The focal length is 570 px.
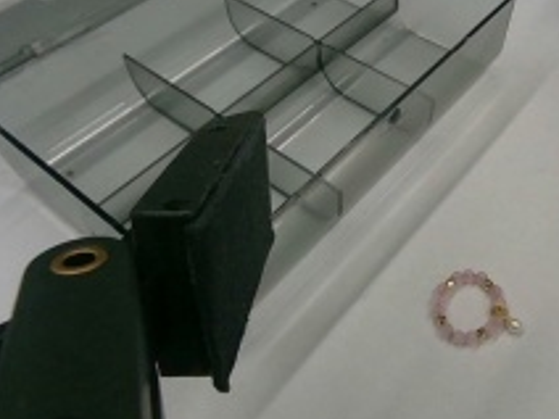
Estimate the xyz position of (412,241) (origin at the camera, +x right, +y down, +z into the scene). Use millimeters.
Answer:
(50, 12, 211)

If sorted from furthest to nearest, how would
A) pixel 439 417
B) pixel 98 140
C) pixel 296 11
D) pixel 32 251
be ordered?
1. pixel 296 11
2. pixel 98 140
3. pixel 32 251
4. pixel 439 417

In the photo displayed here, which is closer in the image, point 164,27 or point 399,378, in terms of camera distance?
point 399,378

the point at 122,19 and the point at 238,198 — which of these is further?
the point at 122,19

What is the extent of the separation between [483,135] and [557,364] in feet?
0.341

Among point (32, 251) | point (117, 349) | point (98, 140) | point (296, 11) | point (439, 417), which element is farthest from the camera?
point (296, 11)

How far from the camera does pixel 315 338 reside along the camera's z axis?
19.4 centimetres

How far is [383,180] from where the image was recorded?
9.04 inches

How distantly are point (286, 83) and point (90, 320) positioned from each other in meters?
0.194

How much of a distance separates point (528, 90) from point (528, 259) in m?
0.095

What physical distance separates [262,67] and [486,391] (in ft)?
0.586

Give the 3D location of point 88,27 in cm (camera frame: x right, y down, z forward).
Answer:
(-7.3, -7.2, 23.5)

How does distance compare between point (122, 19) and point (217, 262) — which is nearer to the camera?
point (217, 262)

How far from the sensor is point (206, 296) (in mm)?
78

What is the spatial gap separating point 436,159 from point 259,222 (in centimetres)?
15.5

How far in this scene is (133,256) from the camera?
0.078 meters

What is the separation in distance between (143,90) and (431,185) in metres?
0.133

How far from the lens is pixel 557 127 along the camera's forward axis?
23.6 centimetres

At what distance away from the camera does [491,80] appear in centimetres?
25.9

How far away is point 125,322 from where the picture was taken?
66 mm

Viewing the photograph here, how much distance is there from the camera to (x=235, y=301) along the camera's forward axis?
87mm

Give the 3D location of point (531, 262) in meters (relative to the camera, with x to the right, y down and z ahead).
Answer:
(0.093, 0.020, 0.200)

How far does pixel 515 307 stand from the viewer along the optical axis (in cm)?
19.0
